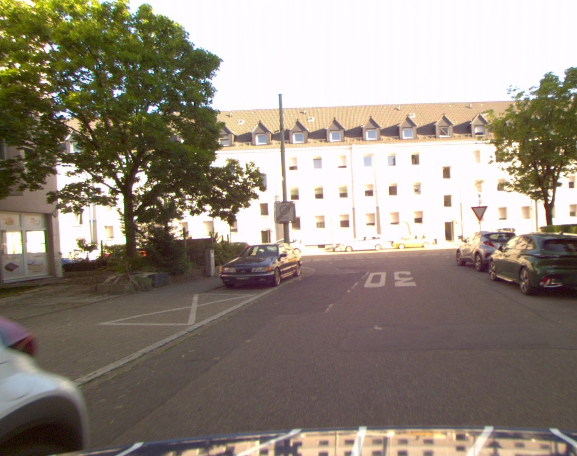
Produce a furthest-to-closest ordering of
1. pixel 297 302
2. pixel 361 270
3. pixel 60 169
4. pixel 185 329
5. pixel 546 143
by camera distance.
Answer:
1. pixel 546 143
2. pixel 361 270
3. pixel 60 169
4. pixel 297 302
5. pixel 185 329

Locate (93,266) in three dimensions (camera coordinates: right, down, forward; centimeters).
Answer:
(-897, 188, 2008)

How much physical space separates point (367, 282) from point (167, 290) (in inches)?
258

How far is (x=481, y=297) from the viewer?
27.6 ft

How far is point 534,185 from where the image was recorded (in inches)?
786

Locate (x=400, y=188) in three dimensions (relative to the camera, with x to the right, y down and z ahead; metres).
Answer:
(11.88, -4.14, 37.49)

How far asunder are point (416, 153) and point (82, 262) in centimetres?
3039

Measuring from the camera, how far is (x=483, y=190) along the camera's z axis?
119 feet

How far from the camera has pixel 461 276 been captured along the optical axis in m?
12.5

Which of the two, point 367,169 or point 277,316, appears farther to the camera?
point 367,169

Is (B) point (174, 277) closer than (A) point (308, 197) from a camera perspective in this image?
Yes

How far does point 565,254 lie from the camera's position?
6824 mm

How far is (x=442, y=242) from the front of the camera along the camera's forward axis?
36812 mm

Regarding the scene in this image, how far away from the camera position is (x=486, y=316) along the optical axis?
652 cm

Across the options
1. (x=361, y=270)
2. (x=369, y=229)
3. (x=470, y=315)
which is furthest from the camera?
(x=369, y=229)

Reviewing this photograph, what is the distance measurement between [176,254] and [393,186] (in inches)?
1134

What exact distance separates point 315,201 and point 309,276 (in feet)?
77.2

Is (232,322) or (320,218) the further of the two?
(320,218)

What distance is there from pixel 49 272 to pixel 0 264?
2.81 meters

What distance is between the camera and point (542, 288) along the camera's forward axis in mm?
6883

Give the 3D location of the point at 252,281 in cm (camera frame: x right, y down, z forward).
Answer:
(-99, 166, 1184)

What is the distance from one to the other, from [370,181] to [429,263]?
830 inches

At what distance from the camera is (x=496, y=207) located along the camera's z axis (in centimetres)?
3577
